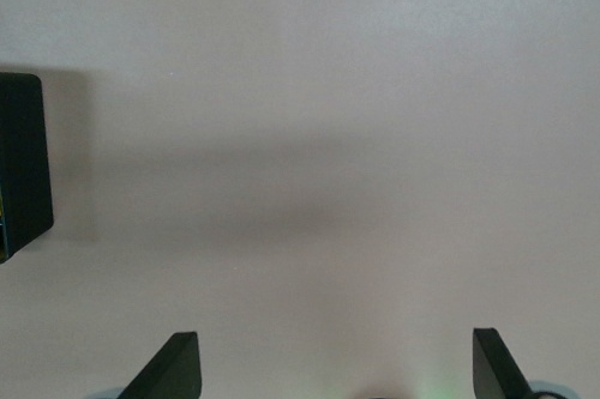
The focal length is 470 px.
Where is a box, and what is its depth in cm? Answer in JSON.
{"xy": [11, 168], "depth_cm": 55.8}
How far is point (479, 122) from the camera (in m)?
0.629
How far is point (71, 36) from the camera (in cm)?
61.2
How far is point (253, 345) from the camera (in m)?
0.717
